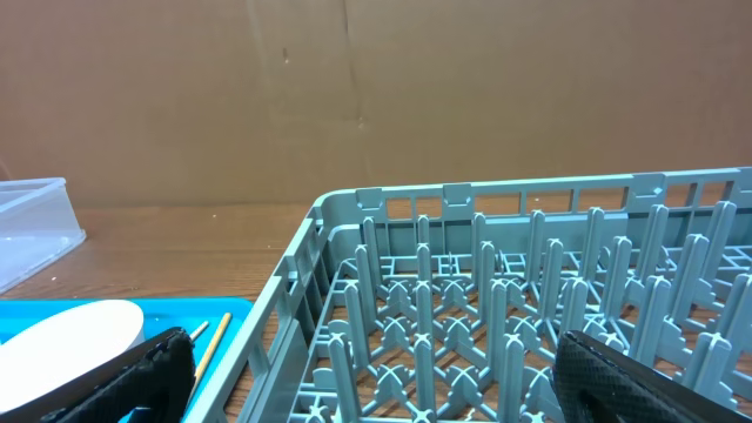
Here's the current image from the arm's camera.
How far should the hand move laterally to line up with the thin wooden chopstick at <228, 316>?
Maybe 15 centimetres left.
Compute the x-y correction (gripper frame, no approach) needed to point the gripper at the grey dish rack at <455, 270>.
Move the gripper 9 centimetres right and 16 centimetres down.
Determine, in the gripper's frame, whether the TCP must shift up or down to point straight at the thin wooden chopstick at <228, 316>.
Move the gripper down.
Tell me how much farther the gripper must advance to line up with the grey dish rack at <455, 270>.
28 centimetres or so.
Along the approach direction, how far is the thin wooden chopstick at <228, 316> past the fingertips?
24 centimetres from the fingertips.
